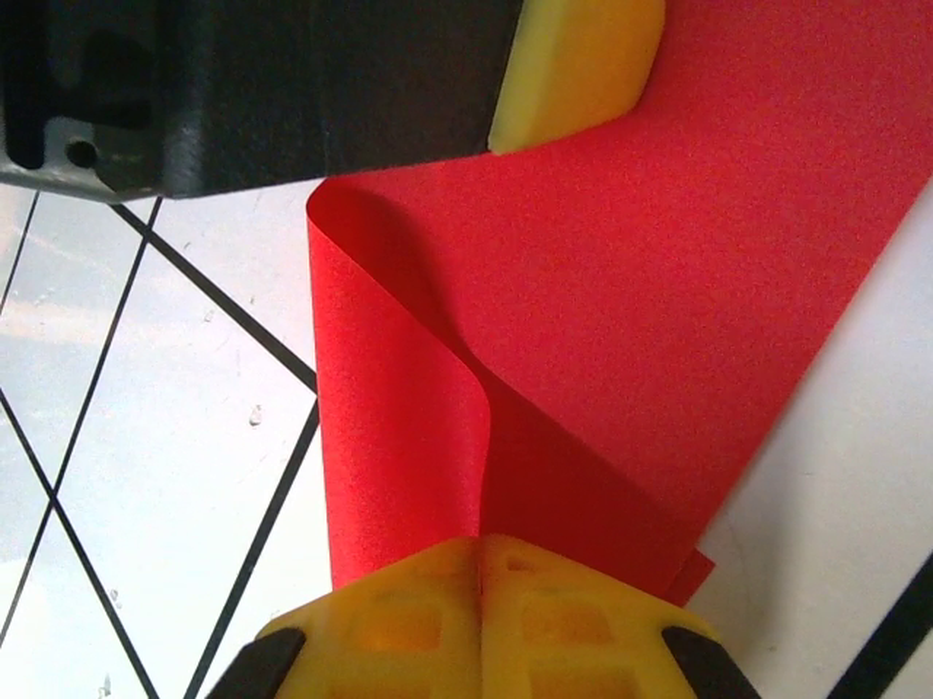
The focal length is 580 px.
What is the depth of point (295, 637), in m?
0.063
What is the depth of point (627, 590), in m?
0.071
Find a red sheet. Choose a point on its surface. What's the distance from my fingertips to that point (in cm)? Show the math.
Where the fingertips would meet: at (478, 567), depth ~ 9.3 cm
Red sheet: at (569, 331), depth ~ 9.2 cm
Ahead = object depth - fingertip depth = 9.2 - 9.3 = -0.1 cm
Right of the fingertips ~ 1.4 cm
Down from the fingertips ~ -3.8 cm
Distance = sqrt(ahead**2 + right**2 + down**2) = sqrt((-0.1)**2 + 1.4**2 + (-3.8)**2) = 4.1 cm
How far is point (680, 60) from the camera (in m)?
0.084
